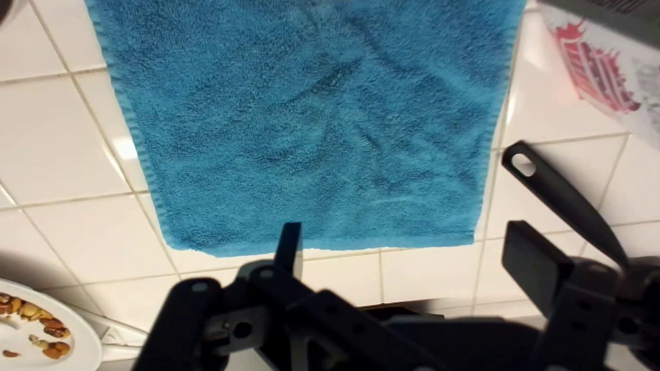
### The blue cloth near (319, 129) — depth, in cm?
31.5 cm

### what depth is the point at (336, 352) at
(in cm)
8.2 cm

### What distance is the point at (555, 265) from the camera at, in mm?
126 mm

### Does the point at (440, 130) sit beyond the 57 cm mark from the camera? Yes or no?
no

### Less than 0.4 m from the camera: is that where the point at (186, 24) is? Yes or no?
yes

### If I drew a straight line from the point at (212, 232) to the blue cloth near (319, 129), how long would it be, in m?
0.159 m

